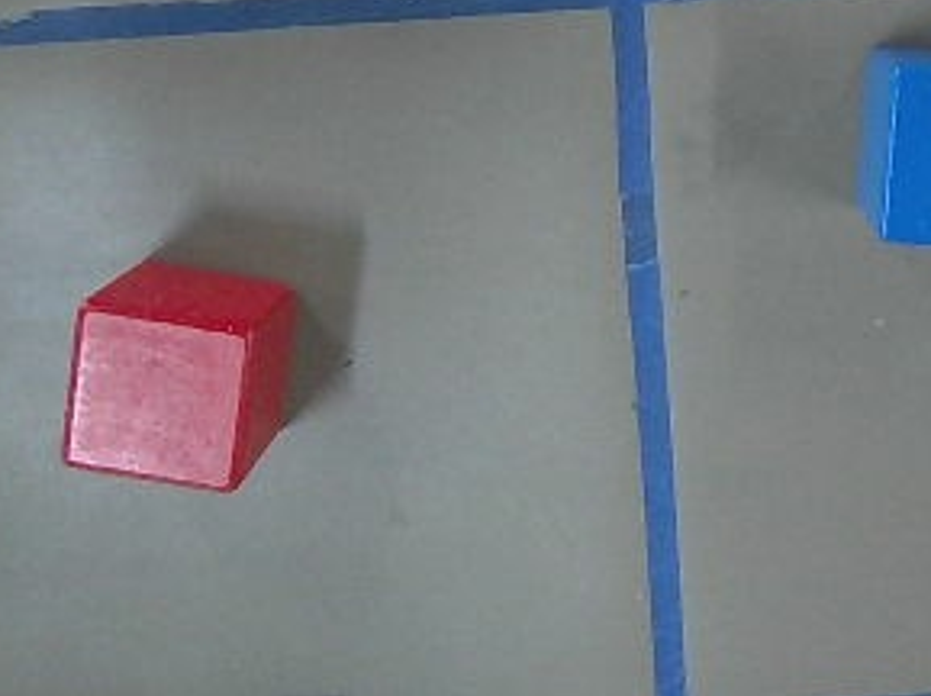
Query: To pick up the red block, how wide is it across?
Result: About 61 mm
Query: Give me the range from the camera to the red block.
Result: About 412 mm
